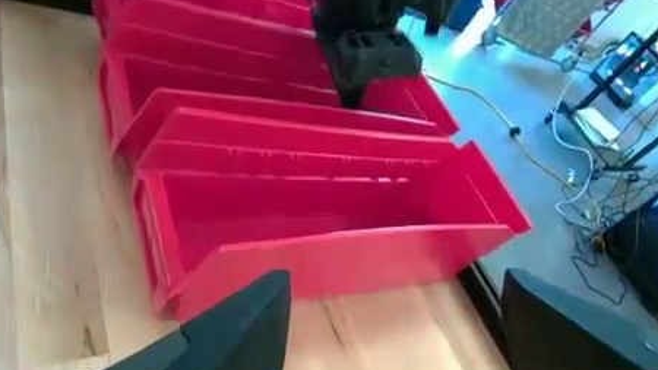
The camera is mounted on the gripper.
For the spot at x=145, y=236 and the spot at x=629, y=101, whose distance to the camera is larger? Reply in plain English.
The spot at x=629, y=101 is further away.
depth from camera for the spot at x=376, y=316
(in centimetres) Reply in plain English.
37.3cm from the camera.
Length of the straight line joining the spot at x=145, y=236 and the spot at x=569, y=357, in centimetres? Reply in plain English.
Straight line: 28.3cm.
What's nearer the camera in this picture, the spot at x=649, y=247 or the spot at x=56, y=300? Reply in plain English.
The spot at x=56, y=300.
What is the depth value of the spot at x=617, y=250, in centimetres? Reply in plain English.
That's 229.4cm.
